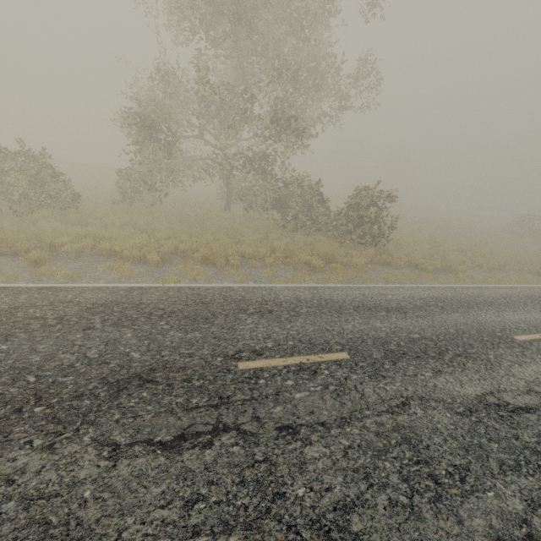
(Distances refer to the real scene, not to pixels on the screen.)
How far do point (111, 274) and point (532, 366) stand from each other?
10.8 meters

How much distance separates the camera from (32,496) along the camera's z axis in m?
2.60

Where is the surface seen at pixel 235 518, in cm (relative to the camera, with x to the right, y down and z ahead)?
(-35, 246, 268)

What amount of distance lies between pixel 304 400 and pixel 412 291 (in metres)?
7.20

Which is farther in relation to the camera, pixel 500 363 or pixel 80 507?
pixel 500 363

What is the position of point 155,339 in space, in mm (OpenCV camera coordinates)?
(-2146, 1281, 5031)

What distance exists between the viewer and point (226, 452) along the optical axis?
10.7 ft

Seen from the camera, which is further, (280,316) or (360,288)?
(360,288)

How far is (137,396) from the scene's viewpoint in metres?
3.81

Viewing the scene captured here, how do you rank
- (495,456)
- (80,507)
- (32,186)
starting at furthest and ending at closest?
(32,186), (495,456), (80,507)

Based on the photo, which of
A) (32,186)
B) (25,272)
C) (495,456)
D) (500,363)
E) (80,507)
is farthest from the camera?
(32,186)

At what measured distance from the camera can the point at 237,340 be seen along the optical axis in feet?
17.6

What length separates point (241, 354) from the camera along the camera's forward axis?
16.3ft

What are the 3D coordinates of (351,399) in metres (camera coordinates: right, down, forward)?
(1.29, 2.06, 4.32)

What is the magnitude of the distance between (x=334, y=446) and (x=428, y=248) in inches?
657

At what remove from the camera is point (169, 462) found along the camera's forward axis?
3053 mm

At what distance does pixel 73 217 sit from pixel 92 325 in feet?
30.3

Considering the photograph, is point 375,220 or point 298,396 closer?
point 298,396

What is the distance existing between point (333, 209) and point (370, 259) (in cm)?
2129

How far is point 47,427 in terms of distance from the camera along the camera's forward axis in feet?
10.6
